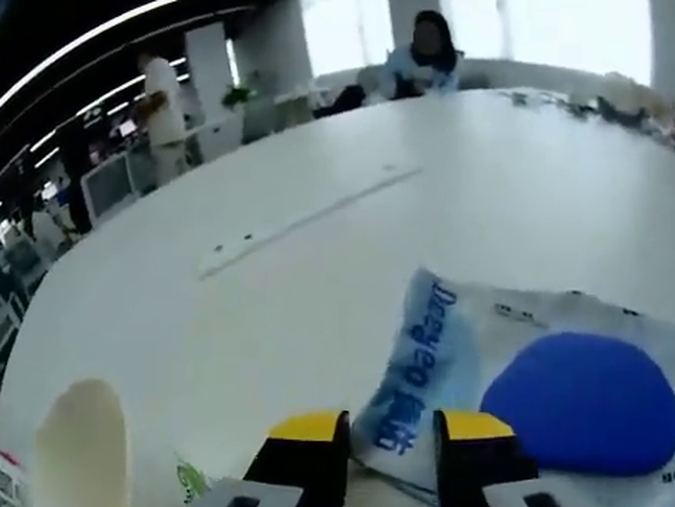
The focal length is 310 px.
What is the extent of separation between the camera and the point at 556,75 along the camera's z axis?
1.48 metres

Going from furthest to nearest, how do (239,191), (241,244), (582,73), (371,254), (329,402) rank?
(582,73) → (239,191) → (241,244) → (371,254) → (329,402)

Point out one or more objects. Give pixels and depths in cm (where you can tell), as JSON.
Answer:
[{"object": "white table", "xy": [497, 203], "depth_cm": 26.5}, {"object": "pale paper cup", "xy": [79, 496]}]

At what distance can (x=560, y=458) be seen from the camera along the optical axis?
74 mm

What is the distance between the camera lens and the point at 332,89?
281.9 cm

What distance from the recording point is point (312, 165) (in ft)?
1.54

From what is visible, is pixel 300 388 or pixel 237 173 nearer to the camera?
pixel 300 388

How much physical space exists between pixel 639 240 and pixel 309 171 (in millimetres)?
428

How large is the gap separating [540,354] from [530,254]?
4.08 inches

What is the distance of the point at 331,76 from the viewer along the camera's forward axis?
11.554 feet

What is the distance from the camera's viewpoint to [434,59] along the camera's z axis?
1424 millimetres

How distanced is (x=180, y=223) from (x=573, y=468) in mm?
490

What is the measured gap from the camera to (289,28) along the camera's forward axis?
3.58m

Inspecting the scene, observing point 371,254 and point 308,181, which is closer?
point 371,254

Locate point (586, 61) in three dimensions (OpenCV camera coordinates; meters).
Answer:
(1.583, -1.395, 1.224)

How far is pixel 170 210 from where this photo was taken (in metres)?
0.48

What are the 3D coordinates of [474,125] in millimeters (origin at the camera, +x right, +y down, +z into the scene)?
(269, -269, 540)

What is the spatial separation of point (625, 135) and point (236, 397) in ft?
3.00
